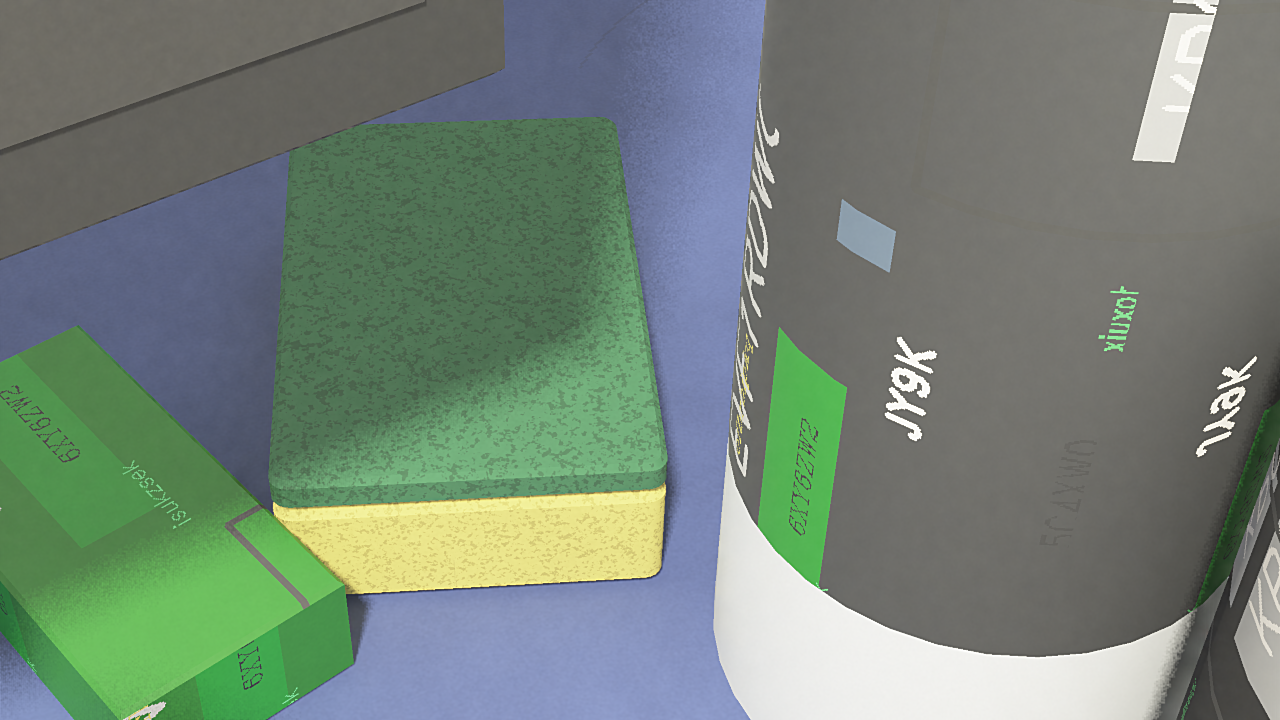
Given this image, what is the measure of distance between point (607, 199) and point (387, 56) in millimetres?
162

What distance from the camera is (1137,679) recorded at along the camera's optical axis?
0.256m

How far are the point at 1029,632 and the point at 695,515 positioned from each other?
86 millimetres

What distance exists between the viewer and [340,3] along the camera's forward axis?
0.167 meters

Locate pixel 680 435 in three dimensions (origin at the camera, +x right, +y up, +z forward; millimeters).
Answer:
(7, -13, 331)

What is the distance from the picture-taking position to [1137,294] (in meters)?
0.203

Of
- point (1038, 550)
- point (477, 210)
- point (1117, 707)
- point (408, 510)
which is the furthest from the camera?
point (477, 210)

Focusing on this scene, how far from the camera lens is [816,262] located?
0.222 metres

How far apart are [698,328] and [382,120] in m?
0.093

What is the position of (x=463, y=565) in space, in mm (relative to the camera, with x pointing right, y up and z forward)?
(-28, -33, 297)

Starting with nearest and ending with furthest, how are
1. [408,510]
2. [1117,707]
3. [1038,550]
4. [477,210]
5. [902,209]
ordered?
1. [902,209]
2. [1038,550]
3. [1117,707]
4. [408,510]
5. [477,210]

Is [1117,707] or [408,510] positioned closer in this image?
[1117,707]

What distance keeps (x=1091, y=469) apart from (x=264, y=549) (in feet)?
0.415

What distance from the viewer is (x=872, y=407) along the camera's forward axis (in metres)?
0.226

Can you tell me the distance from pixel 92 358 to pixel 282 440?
0.147ft

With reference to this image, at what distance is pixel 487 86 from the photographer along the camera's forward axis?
0.410 meters

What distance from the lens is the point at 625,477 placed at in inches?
11.31

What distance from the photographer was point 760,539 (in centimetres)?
26.2

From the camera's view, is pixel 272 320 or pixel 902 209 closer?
pixel 902 209

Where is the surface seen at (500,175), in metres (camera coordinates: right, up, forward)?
(-0.025, 0.034, 0.340)

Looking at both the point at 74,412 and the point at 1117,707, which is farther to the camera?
the point at 74,412

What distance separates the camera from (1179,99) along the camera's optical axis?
186mm

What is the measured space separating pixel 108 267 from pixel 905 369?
195 millimetres
